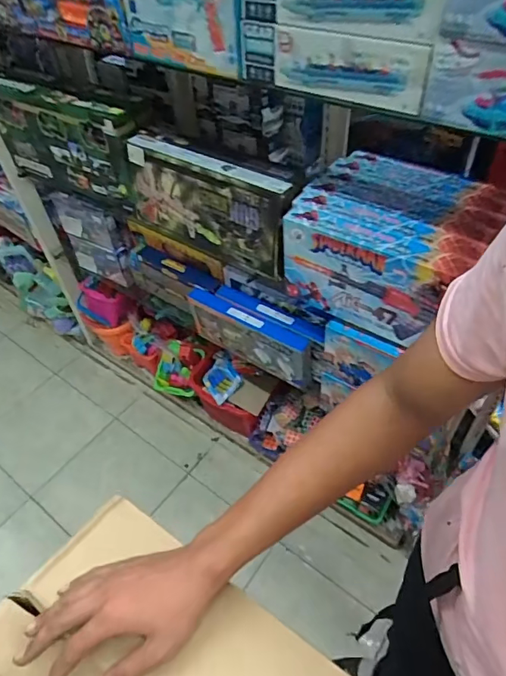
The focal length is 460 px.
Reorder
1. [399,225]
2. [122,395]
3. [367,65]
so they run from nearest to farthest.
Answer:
[367,65] → [399,225] → [122,395]

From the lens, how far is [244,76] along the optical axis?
73.0 cm

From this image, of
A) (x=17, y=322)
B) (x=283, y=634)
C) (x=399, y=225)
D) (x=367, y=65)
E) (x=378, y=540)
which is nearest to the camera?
(x=283, y=634)

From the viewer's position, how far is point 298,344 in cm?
107.3

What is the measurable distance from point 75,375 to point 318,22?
1.697 m

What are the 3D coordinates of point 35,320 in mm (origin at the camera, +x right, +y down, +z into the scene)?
(-1000, -81, 2091)

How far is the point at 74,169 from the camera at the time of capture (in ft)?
4.013

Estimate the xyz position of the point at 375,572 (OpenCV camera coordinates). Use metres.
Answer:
(0.376, 0.717, 1.393)

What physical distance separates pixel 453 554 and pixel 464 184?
655 mm

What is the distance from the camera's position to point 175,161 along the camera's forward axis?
0.986 m

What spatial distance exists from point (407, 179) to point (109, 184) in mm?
746

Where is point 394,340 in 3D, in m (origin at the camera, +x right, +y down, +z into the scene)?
(0.266, 0.004, 0.853)

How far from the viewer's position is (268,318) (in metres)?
1.127

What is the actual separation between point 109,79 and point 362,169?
0.928 metres

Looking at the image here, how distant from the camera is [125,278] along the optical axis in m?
1.448

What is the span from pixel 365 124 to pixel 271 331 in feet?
1.669

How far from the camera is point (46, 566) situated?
488mm

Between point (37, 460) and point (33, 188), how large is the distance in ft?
3.089

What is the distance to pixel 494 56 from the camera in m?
0.499

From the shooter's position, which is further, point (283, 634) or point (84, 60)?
point (84, 60)

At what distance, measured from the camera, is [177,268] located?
127.0 cm

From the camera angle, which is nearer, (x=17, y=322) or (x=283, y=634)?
(x=283, y=634)
